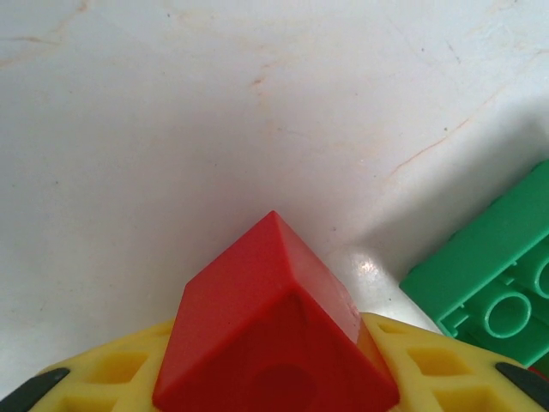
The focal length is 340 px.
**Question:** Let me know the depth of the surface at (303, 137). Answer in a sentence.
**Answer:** From where the picture was taken, the surface at (303, 137) is about 8.9 centimetres away.

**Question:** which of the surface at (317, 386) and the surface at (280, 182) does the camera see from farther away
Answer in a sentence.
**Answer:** In terms of distance to the camera, between the surface at (317, 386) and the surface at (280, 182) the larger belongs to the surface at (280, 182).

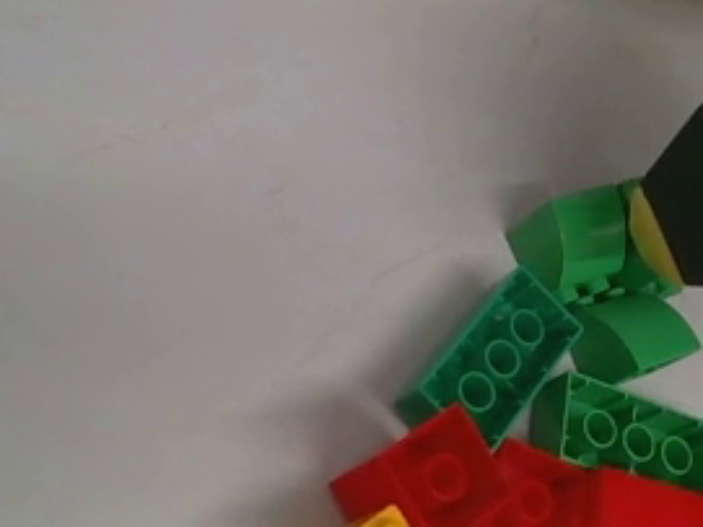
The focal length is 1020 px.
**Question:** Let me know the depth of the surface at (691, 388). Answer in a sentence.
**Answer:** From where the picture was taken, the surface at (691, 388) is about 38.1 centimetres away.

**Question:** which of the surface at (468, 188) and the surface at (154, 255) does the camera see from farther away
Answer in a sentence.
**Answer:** In terms of distance to the camera, between the surface at (468, 188) and the surface at (154, 255) the larger belongs to the surface at (468, 188).

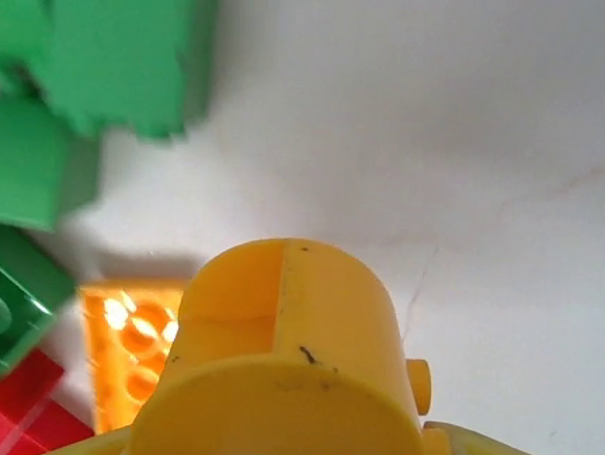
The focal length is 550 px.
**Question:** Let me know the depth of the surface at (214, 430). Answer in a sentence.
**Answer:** From where the picture was taken, the surface at (214, 430) is about 6.3 centimetres away.

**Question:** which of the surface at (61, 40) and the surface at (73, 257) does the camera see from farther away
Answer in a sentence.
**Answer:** In terms of distance to the camera, between the surface at (61, 40) and the surface at (73, 257) the larger belongs to the surface at (73, 257).

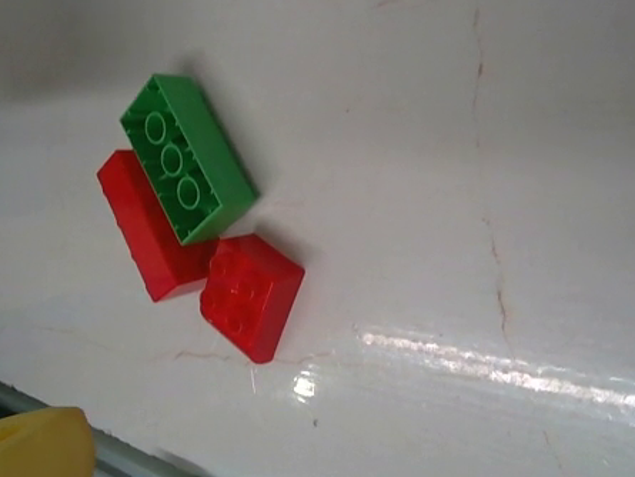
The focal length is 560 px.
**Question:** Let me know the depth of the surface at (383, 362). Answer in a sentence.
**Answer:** From where the picture was taken, the surface at (383, 362) is about 20.9 centimetres away.

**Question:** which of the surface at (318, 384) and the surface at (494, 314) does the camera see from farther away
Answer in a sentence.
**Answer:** In terms of distance to the camera, between the surface at (318, 384) and the surface at (494, 314) the larger belongs to the surface at (318, 384).

